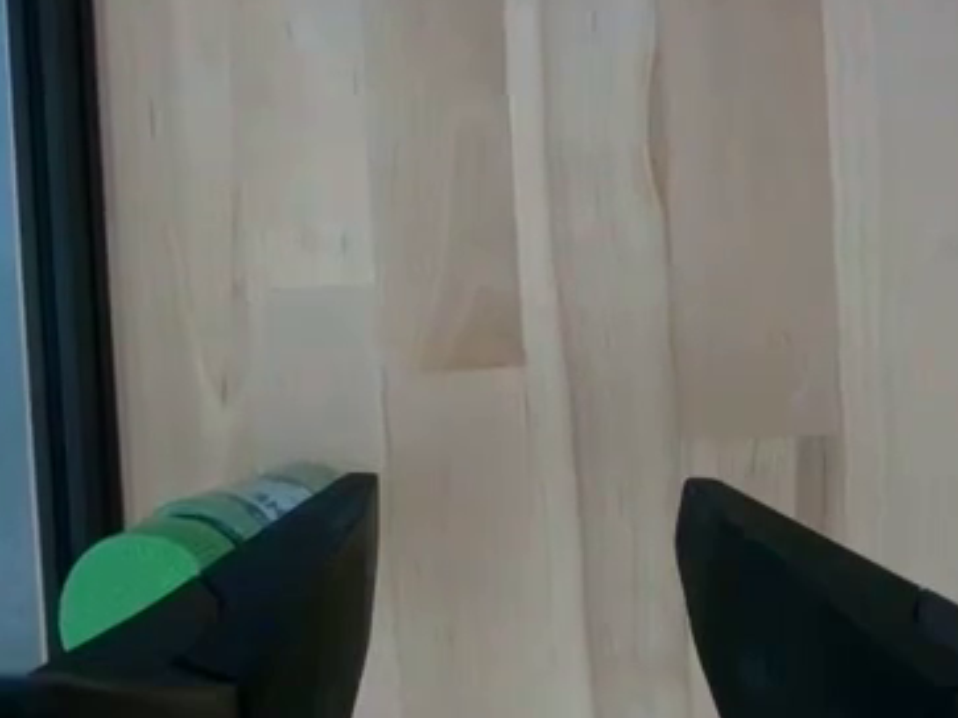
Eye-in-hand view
Prompt: Is moving up or moving down in the wrist cam view what aims the gripper at the green bottle? Reply in plain English.
Response: Shift down.

Prompt: Is the black frame rail at a distance of less than 0.14 m from the tips of the gripper fingers? Return a boolean.
Response: false

Prompt: left or right to line up w/ the green bottle? Reply in plain English.
Response: The green bottle? left.

Prompt: By how much should the gripper move forward to bring its tips level with the green bottle? (Unit: metres) No need to be exact. Reply in plain English.
Response: It's 0.07 m.

